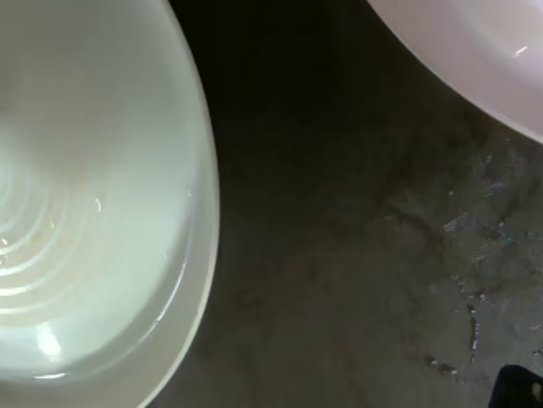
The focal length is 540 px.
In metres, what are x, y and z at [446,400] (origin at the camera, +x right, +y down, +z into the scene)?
(0.047, 0.053, 0.150)

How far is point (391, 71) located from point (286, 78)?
2.6cm

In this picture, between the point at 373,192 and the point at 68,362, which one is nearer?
the point at 373,192

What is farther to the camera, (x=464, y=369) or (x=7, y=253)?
(x=7, y=253)

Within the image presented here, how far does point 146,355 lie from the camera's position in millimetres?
166

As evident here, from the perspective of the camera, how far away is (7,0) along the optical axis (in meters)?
0.153

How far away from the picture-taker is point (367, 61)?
13.3 centimetres

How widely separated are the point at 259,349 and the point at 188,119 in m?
0.071

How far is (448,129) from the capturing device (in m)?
0.132

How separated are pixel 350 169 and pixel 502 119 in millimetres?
39

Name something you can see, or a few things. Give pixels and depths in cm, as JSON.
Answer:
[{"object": "tray floor", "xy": [370, 314], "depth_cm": 14.9}]

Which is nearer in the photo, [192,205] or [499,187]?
[499,187]

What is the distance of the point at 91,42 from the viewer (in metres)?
0.149

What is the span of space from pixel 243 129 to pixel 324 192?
28mm

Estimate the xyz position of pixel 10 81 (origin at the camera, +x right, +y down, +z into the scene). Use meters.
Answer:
(-0.081, -0.038, 0.159)

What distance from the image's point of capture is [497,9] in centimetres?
12.0

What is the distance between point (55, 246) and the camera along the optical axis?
0.169 metres

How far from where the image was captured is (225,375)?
0.545 feet
